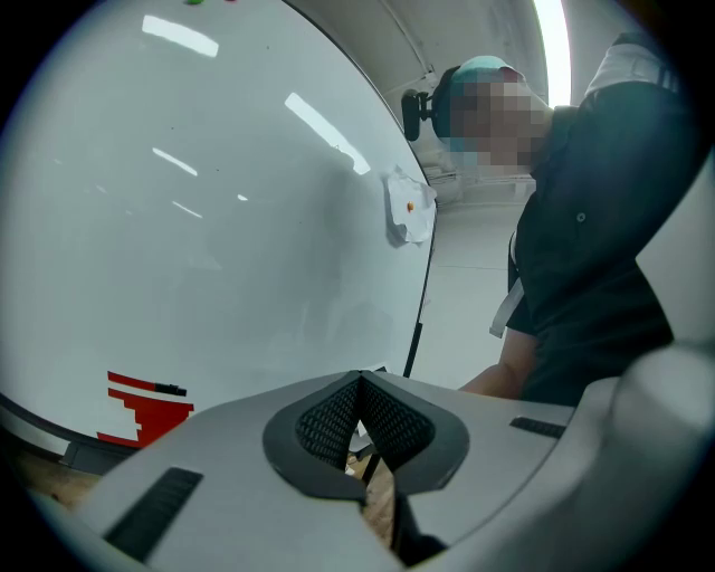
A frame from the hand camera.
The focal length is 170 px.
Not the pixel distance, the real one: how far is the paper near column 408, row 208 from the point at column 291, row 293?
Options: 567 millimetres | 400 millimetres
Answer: 400 millimetres
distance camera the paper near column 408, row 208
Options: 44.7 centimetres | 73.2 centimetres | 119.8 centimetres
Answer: 44.7 centimetres
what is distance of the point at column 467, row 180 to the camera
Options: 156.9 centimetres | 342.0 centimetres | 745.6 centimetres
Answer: 156.9 centimetres
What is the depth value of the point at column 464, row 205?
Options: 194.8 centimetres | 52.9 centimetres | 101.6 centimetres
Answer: 194.8 centimetres
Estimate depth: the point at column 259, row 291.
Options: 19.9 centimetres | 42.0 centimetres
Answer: 19.9 centimetres
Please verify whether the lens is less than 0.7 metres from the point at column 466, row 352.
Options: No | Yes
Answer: No
